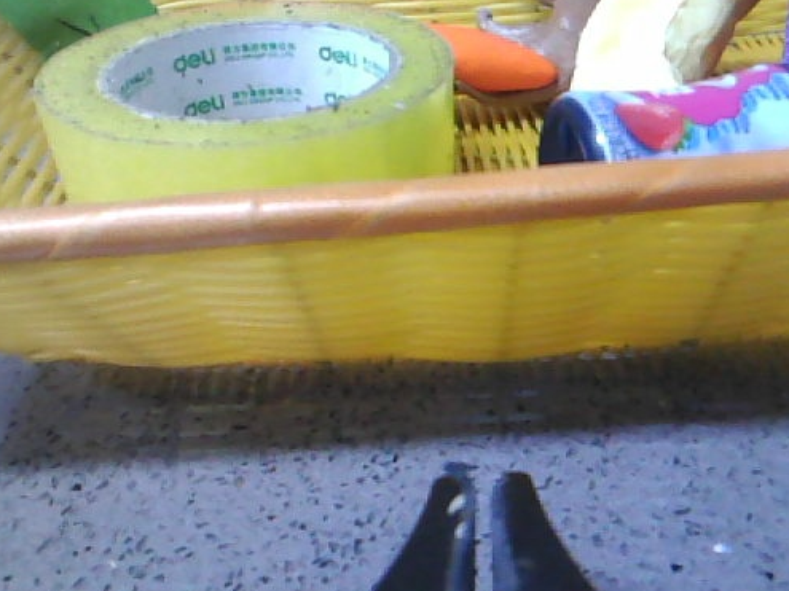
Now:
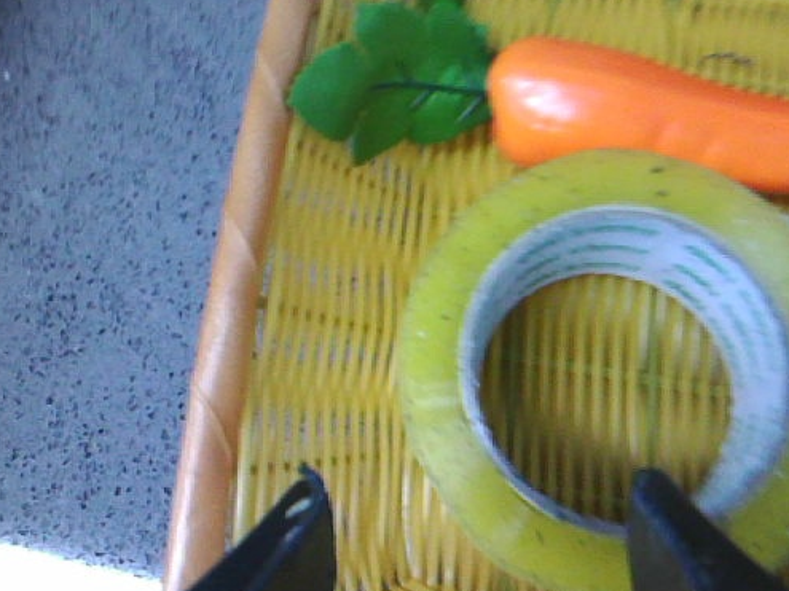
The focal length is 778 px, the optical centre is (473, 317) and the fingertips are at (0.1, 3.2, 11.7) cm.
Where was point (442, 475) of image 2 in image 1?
[69, 107]
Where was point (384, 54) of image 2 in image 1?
[74, 0]
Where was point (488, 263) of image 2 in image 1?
[116, 51]
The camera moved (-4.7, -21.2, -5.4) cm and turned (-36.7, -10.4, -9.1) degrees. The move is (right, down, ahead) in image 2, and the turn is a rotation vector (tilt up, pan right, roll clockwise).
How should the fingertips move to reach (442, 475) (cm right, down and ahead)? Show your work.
In image 1: (69, 107)
Lens distortion: small
Corrected for the turn = (69, 107) rotated by (36.7, 10.4, 9.1) degrees = (174, -701)
Shift in y = -701 - 475 = -1176 px
Pixels from centre = -701 - 317 = -1018 px
Depth = (focal length * move down - pixels from centre * move ahead) / shift = (778 * (-21.2) - (-1018) * (-5.4)) / (-1176) = (-16493.6 - 5497.2) / (-1176) = -21990.8 / (-1176) = 18.7 cm
Right of the camera = (x - centre x) * depth / focal length = (442 - 473) * 18.7 / 778 = -0.7 cm
Down from the camera = (y - centre y) * depth / focal length = (475 - 317) * 18.7 / 778 = 3.8 cm
Offset = (right, down, depth) - fingertips = (-0.7, 3.8, 18.7) - (0.1, 3.2, 11.7) = (-0.8, 0.6, 7.0) cm
Would closing now pinch that exact spot? no
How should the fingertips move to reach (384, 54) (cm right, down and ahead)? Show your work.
In image 1: (74, 0)
Lens distortion: small
Corrected for the turn = (74, 0) rotated by (36.7, 10.4, 9.1) degrees = (156, -982)
Shift in y = -982 - 54 = -1036 px
Pixels from centre = -982 - 317 = -1299 px
Depth = (focal length * move down - pixels from centre * move ahead) / shift = (778 * (-21.2) - (-1299) * (-5.4)) / (-1036) = (-16493.6 - 7014.6) / (-1036) = -23508.2 / (-1036) = 22.7 cm
Right of the camera = (x - centre x) * depth / focal length = (384 - 473) * 22.7 / 778 = -2.6 cm
Down from the camera = (y - centre y) * depth / focal length = (54 - 317) * 22.7 / 778 = -7.7 cm
Offset = (right, down, depth) - fingertips = (-2.6, -7.7, 22.7) - (0.1, 3.2, 11.7) = (-2.7, -10.9, 11.0) cm
Would closing now pinch that exact spot? no
